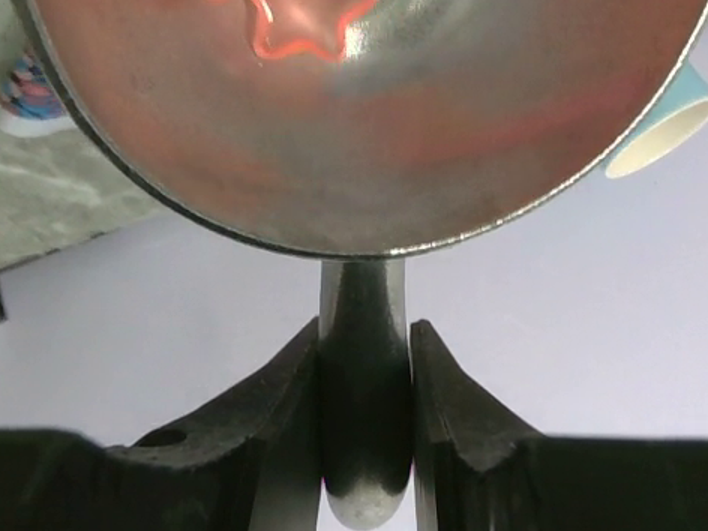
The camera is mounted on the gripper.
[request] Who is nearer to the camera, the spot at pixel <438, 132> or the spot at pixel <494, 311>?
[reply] The spot at pixel <438, 132>.
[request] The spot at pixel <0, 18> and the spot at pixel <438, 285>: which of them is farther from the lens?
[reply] The spot at pixel <438, 285>.
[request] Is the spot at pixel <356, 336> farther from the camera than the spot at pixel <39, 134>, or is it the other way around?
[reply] The spot at pixel <39, 134>.
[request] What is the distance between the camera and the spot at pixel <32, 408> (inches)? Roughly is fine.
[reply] 15 inches.
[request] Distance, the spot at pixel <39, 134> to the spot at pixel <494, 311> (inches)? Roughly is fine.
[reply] 12 inches.
